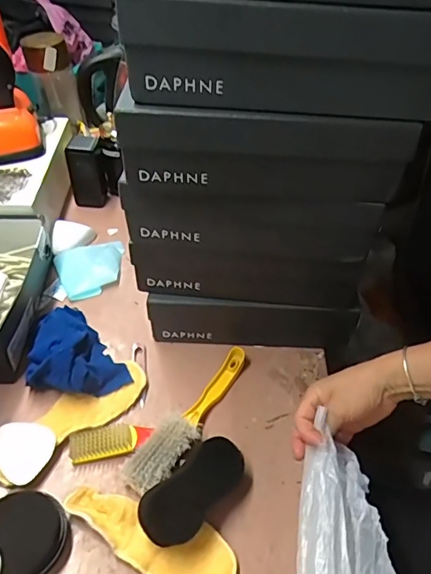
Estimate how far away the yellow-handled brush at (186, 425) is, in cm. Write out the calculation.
Edges: (246, 355), (127, 485)
Actual span parallel to the image plane ≈ 22.9 cm
Span in pixels = √((246 − 127)² + (485 − 355)²) = 176 px
Focal length ≈ 480 px
Depth = focal length × actual span ÷ span in pixels = 480 × 22.9 ÷ 176 = 62.5 cm
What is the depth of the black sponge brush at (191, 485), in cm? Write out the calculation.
Edges: (147, 536), (237, 447)
Actual span parallel to the image plane ≈ 14.6 cm
Span in pixels = √((237 − 147)² + (536 − 447)²) = 127 px
Depth = focal length × actual span ÷ span in pixels = 480 × 14.6 ÷ 127 = 55.2 cm
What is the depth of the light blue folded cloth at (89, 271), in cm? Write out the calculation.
Edges: (55, 269), (124, 247)
Actual span parallel to the image plane ≈ 12.1 cm
Span in pixels = √((124 − 55)² + (269 − 247)²) = 72 px
Depth = focal length × actual span ÷ span in pixels = 480 × 12.1 ÷ 72 = 80.7 cm
